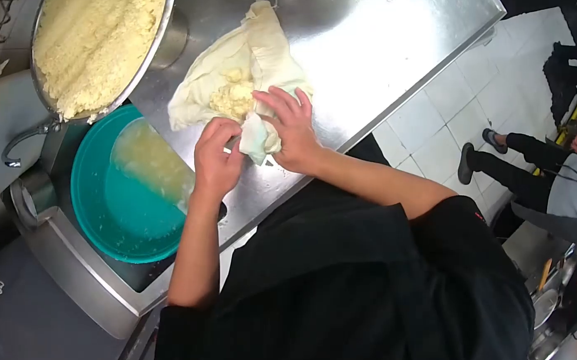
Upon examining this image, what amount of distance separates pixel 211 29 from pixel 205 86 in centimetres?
12.7

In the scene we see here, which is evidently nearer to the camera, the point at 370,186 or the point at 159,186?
the point at 370,186

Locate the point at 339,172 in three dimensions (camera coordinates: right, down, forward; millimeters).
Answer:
(82, -12, 403)

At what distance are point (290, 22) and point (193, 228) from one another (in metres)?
0.436

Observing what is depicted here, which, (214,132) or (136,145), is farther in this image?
(136,145)

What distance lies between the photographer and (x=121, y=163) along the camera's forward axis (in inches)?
30.99

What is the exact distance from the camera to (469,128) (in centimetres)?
128.7

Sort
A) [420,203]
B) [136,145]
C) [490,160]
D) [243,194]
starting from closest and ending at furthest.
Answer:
[420,203]
[243,194]
[136,145]
[490,160]

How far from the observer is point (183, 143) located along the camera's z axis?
0.523 metres

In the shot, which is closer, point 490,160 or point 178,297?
point 178,297

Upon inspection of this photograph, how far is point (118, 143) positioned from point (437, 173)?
1642 millimetres

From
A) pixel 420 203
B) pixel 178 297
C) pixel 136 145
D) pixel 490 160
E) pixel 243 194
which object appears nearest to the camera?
pixel 420 203

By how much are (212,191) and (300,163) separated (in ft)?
0.484

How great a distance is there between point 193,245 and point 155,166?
54.5 cm

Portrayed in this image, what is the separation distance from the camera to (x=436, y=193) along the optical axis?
33.1 cm

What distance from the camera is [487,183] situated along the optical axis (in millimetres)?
1301

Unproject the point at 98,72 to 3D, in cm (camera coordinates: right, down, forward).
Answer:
(-30.2, -17.2, 29.5)

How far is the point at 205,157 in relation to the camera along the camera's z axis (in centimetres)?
35.6

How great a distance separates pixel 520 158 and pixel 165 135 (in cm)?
204.4

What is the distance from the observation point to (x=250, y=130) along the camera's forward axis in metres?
0.355

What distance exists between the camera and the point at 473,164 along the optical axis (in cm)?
129.7

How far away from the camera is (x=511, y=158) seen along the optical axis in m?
1.235

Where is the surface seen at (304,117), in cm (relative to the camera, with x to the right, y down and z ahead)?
(2.7, -10.6, 42.2)
